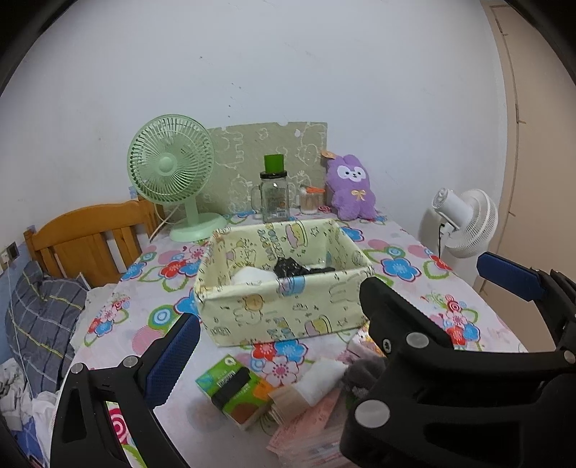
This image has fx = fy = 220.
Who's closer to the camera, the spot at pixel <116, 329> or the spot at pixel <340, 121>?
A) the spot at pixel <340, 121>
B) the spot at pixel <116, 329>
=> B
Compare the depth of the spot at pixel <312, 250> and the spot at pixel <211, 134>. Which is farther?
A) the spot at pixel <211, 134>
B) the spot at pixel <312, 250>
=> A
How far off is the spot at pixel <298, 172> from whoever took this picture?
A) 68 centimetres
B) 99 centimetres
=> A
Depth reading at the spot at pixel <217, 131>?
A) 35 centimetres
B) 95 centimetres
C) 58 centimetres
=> C
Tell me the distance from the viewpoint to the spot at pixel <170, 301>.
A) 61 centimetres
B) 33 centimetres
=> B
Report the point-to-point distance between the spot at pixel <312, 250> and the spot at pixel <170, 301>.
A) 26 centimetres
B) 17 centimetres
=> A
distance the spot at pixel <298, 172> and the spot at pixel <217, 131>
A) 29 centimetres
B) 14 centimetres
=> A
